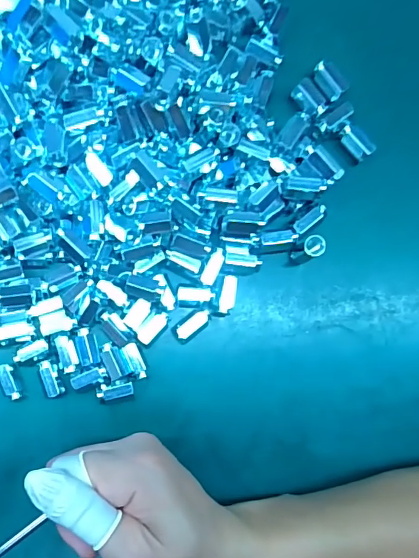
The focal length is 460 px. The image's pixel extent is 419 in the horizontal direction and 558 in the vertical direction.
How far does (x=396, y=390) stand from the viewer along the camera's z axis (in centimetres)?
29.7

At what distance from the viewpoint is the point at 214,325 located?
284mm

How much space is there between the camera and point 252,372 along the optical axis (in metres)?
0.282

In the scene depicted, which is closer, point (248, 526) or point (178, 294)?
point (248, 526)

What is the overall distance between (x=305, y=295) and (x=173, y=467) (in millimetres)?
138

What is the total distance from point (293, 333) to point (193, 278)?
0.225 ft

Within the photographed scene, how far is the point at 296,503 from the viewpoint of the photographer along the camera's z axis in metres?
0.241

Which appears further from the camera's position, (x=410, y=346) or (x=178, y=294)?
(x=410, y=346)

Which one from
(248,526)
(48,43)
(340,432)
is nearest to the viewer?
(248,526)

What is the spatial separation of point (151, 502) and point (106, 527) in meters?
0.023

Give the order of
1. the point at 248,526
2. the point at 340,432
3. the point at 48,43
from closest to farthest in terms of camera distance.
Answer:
1. the point at 248,526
2. the point at 48,43
3. the point at 340,432

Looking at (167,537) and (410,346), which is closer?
(167,537)

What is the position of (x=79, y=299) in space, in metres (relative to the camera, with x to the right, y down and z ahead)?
(-0.074, 0.014, 0.258)

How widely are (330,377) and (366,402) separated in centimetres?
2.7

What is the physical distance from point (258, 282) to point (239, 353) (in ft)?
0.140

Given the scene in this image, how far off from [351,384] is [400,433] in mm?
42

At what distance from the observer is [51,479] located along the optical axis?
178 mm

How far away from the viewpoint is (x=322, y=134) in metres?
0.307

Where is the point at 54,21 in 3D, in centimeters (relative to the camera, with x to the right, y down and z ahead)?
(-8.0, -12.1, 25.5)

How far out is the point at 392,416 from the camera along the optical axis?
29.3 centimetres

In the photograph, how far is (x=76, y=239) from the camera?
0.863 ft

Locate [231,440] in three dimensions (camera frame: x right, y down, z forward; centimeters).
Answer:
(1.3, 9.9, 27.0)

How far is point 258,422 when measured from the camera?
0.277m
